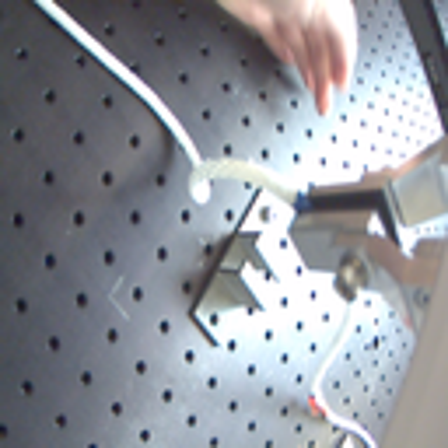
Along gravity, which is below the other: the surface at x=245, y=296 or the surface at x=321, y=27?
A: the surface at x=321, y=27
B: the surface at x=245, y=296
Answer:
B
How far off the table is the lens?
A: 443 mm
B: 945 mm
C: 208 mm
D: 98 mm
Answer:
C
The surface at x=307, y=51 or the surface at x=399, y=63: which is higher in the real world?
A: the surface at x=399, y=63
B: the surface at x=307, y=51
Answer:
B
